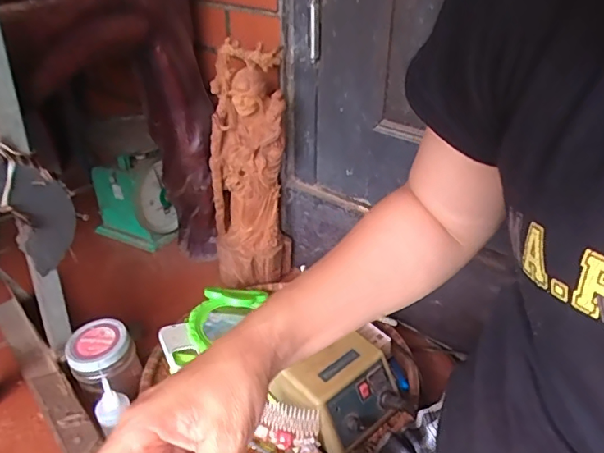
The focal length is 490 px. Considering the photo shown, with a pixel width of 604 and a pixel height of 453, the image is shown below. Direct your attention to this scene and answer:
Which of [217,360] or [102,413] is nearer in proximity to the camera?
[217,360]

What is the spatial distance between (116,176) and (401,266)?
24.42 inches

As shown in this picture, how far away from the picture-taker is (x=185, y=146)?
70.5 centimetres

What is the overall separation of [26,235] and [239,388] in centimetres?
33.7

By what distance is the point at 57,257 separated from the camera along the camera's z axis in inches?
20.77

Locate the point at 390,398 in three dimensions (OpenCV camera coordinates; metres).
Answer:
(0.105, 0.204, 0.586)

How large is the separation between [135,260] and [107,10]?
1.374ft

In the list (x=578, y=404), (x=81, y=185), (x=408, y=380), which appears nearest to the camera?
(x=578, y=404)

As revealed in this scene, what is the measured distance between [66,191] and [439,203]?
0.364 metres

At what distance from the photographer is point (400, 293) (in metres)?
0.370

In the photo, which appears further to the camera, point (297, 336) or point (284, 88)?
point (284, 88)

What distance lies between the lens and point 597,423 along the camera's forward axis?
21.6 centimetres

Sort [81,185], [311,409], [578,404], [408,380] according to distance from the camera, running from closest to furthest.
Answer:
[578,404] < [311,409] < [408,380] < [81,185]

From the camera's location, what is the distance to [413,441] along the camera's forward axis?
37.5 cm

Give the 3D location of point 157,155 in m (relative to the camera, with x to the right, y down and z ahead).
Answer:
(-0.248, -0.122, 0.846)

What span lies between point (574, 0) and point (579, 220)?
0.086 m

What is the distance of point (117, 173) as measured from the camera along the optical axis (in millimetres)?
834

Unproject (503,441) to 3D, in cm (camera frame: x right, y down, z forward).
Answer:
(11.6, 12.3, 28.4)

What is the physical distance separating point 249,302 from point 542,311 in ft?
1.707

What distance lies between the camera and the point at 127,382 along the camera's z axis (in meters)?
0.598

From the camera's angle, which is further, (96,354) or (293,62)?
(293,62)

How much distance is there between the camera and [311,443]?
1.763 feet

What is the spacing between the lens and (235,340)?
0.966 feet
